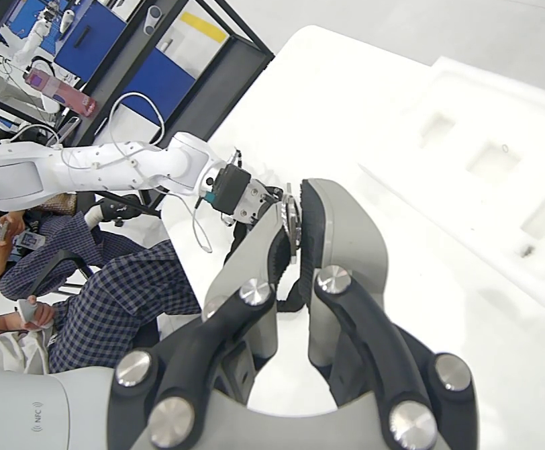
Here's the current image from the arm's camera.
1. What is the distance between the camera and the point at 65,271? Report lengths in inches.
50.6 inches
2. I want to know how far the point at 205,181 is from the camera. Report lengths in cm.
53.7 centimetres
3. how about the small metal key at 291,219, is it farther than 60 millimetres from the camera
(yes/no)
Yes
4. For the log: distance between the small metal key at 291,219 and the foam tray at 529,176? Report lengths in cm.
36.4 centimetres
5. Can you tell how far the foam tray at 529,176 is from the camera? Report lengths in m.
0.332 metres
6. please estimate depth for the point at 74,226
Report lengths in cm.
134.3 centimetres
